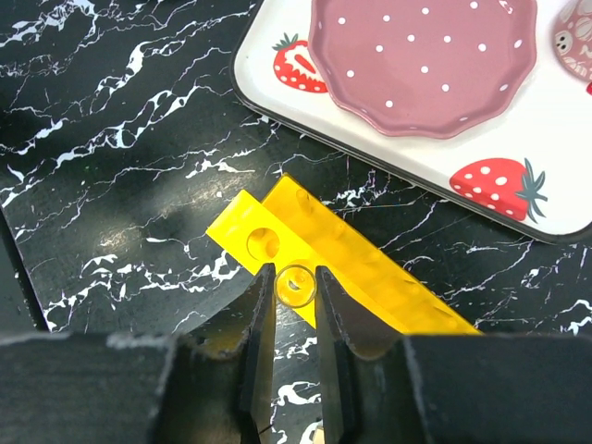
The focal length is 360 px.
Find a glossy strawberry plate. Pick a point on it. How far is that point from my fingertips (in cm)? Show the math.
Where the fingertips would meet: at (295, 273), depth ≈ 14.9 cm
Glossy strawberry plate: at (428, 68), depth ≈ 32.1 cm
Ahead = object depth - fingertip depth = 32.1 - 14.9 = 17.2 cm
Right of the fingertips ≈ 11.7 cm
Down from the fingertips ≈ -15.9 cm
Distance = sqrt(ahead^2 + right^2 + down^2) = sqrt(17.2^2 + 11.7^2 + (-15.9)^2) = 26.2 cm
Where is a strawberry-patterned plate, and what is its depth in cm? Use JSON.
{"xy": [516, 168], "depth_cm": 31.8}
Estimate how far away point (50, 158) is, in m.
0.35
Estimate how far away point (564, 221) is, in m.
0.31
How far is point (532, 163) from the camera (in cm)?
31.8
